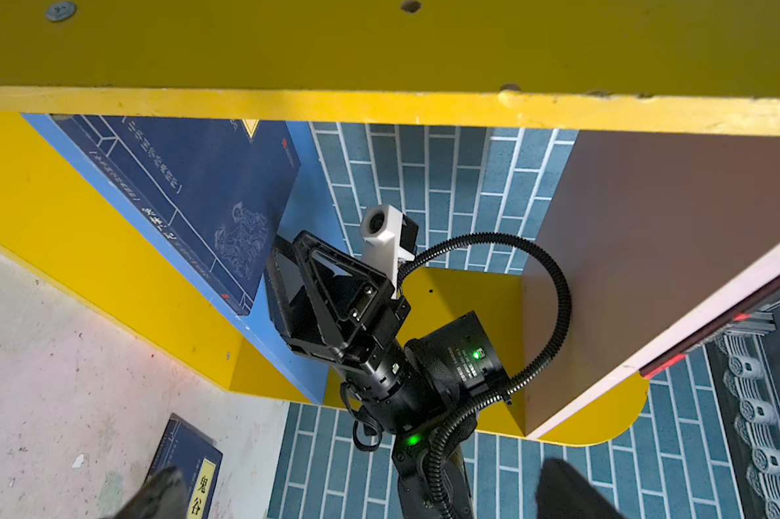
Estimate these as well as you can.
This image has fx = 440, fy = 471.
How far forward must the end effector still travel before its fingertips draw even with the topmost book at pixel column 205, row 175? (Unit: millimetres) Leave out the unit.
167
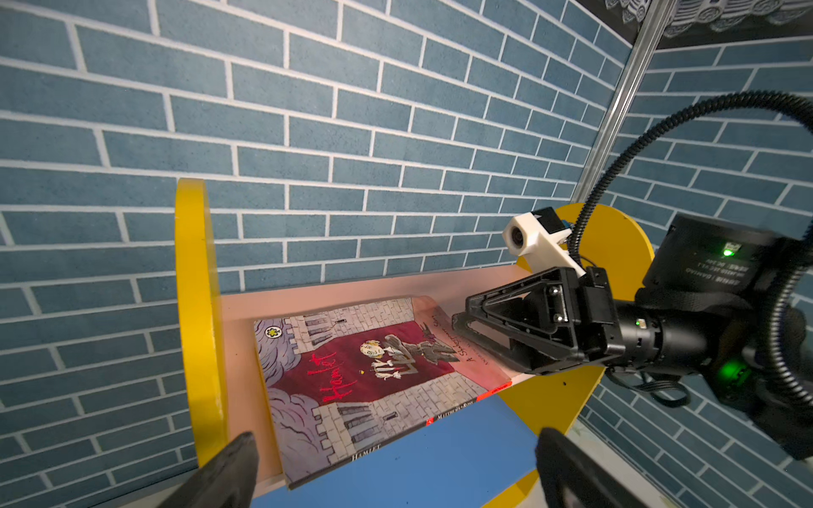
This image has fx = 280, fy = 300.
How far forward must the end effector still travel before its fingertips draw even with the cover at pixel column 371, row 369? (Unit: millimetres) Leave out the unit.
110
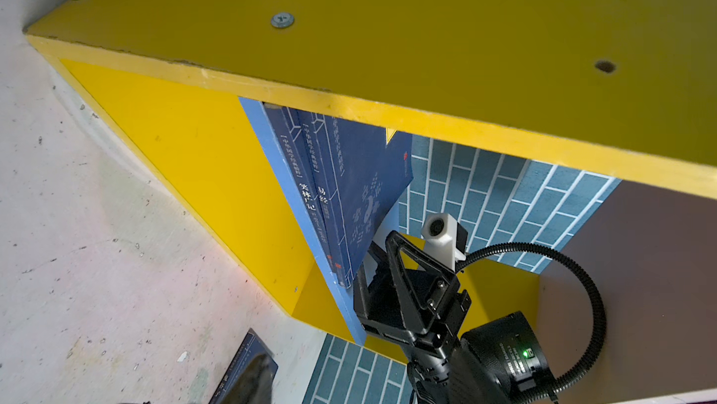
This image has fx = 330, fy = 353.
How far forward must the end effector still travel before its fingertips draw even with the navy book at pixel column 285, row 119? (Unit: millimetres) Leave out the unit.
81
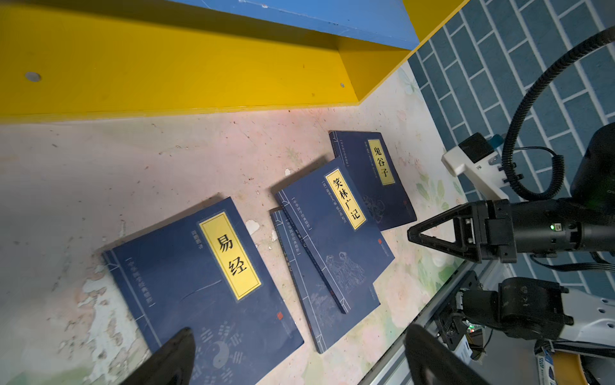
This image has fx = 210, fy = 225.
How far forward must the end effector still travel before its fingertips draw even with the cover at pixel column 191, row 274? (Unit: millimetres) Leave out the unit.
108
